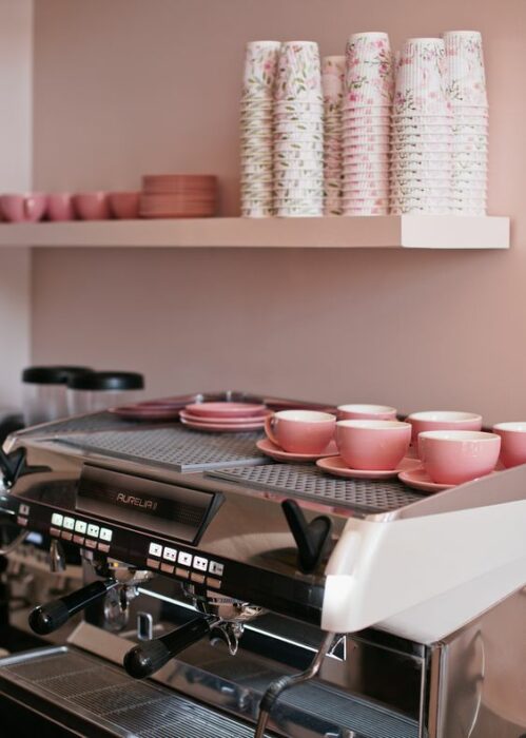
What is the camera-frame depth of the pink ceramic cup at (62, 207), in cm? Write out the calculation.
Edges: (60, 192), (60, 221)
True size parallel to the image plane: about 5.5 cm
Size in pixels = 221 - 192 = 29 px
Focal length: about 1090 px
Distance from the camera = focal length * true size / size in pixels = 1090 * 5.5 / 29 = 206.7 cm
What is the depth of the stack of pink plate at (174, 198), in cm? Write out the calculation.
Edges: (140, 196), (218, 196)
True size parallel to the image plane: about 13.2 cm
Size in pixels = 218 - 140 = 78 px
Distance from the camera = focal length * true size / size in pixels = 1090 * 13.2 / 78 = 184.5 cm
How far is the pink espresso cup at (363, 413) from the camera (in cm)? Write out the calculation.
Edges: (336, 411), (396, 412)
True size parallel to the image plane: about 7.5 cm
Size in pixels = sqrt((396 - 336)^2 + (412 - 411)^2) = 60 px
Distance from the camera = focal length * true size / size in pixels = 1090 * 7.5 / 60 = 136.2 cm
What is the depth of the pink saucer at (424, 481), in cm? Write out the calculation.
Edges: (397, 475), (455, 485)
True size parallel to the image plane: about 6.2 cm
Size in pixels = sqrt((455 - 397)^2 + (485 - 475)^2) = 59 px
Distance from the camera = focal length * true size / size in pixels = 1090 * 6.2 / 59 = 114.5 cm
